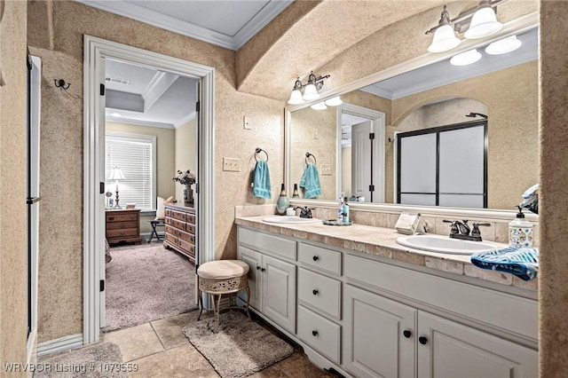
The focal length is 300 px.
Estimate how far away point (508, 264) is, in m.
1.015
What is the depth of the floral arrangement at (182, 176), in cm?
506.6
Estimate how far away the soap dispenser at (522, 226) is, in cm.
131.3
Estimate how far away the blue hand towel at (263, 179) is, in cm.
287.7
